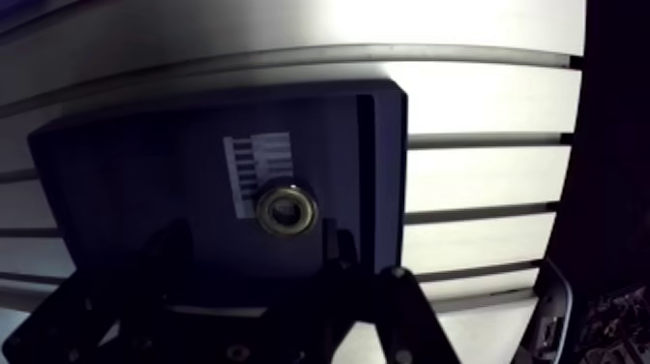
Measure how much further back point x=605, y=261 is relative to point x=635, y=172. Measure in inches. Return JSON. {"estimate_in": 8.9}
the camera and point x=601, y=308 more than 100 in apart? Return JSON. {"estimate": false}
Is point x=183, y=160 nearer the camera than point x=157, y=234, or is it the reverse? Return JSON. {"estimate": "point x=157, y=234"}
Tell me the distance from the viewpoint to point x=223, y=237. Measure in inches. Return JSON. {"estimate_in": 8.7}
